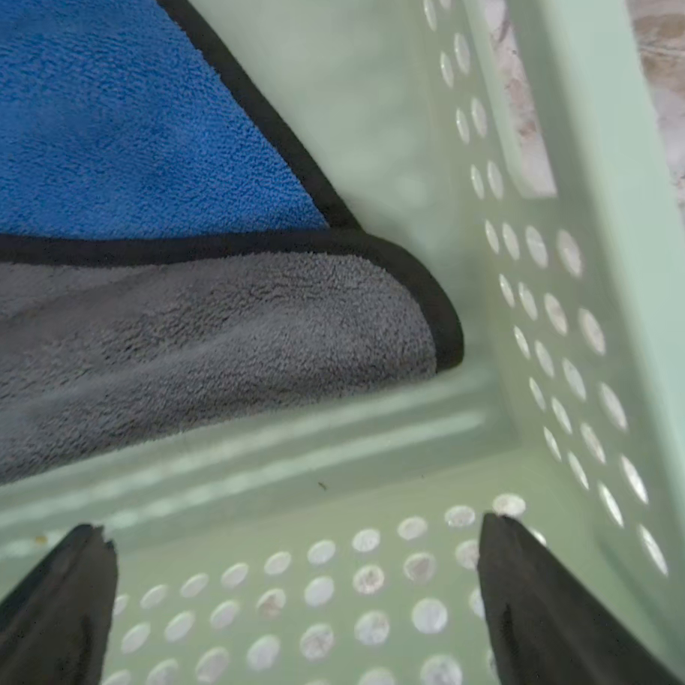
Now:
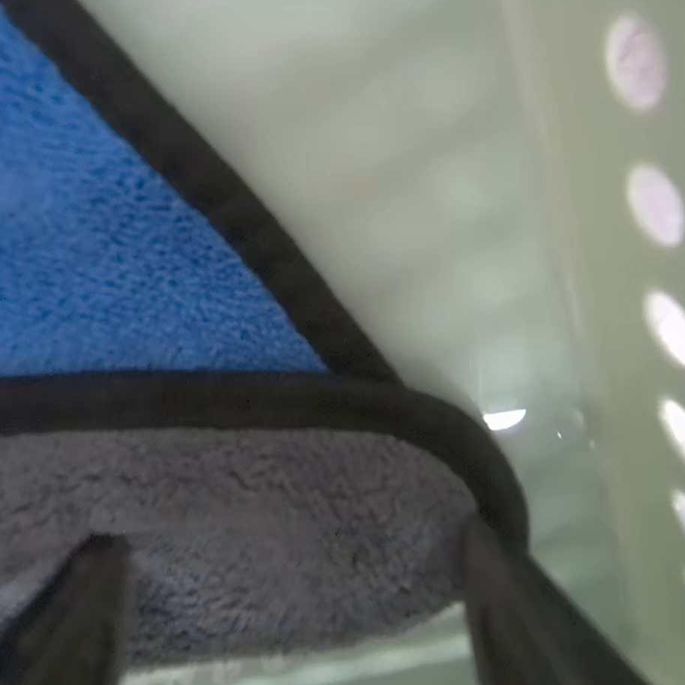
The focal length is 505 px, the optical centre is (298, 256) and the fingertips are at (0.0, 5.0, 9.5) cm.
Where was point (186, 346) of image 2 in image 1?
[261, 216]
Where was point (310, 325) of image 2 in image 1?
[323, 205]
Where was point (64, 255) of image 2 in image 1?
[206, 166]
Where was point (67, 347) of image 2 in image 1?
[201, 216]
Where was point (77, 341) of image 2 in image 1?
[207, 212]
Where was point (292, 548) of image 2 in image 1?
[310, 318]
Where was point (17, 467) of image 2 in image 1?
[172, 281]
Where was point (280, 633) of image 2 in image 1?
[301, 371]
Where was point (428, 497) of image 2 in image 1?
[382, 291]
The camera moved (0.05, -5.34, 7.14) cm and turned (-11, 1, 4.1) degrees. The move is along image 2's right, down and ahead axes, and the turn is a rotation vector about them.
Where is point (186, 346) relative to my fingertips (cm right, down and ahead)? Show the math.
In image 1: (261, 216)
Lens distortion: small
Corrected for the turn = (261, 216) rotated by (11, -1, -4.1) degrees = (244, 119)
Parallax in y = 119 − 346 = -227 px
Pixels from centre = 119 − 256 = -137 px
Depth = (focal length × move down − pixels from centre × move ahead) / parallax = (505 × (-5.34) − (-137) × 7.14) / (-227) = (-2696.7 − (-978.18)) / (-227) = -1718.52 / (-227) = 7.6 cm
Right of the camera = (x − centre x) × depth / focal length = (186 − 298) × 7.6 / 505 = -1.7 cm
Down from the camera = (y − centre y) × depth / focal length = (346 − 256) × 7.6 / 505 = 1.4 cm
Offset = (right, down, depth) − fingertips = (-1.7, 1.4, 7.6) − (0.0, 5.0, 9.5) = (-1.7, -3.6, -1.9) cm
Between the fingers? no
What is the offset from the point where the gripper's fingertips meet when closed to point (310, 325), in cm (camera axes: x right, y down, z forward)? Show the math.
In image 1: (323, 205)
Lens distortion: small
Corrected for the turn = (323, 205) rotated by (11, -1, -4.1) degrees = (308, 103)
Parallax in y = 103 − 325 = -222 px
Pixels from centre = 103 − 256 = -153 px
Depth = (focal length × move down − pixels from centre × move ahead) / parallax = (505 × (-5.34) − (-153) × 7.14) / (-222) = (-2696.7 − (-1092.42)) / (-222) = -1604.28 / (-222) = 7.2 cm
Right of the camera = (x − centre x) × depth / focal length = (310 − 298) × 7.2 / 505 = 0.2 cm
Down from the camera = (y − centre y) × depth / focal length = (325 − 256) × 7.2 / 505 = 1.0 cm
Offset = (right, down, depth) − fingertips = (0.2, 1.0, 7.2) − (0.0, 5.0, 9.5) = (0.2, -4.0, -2.3) cm
Between the fingers? no
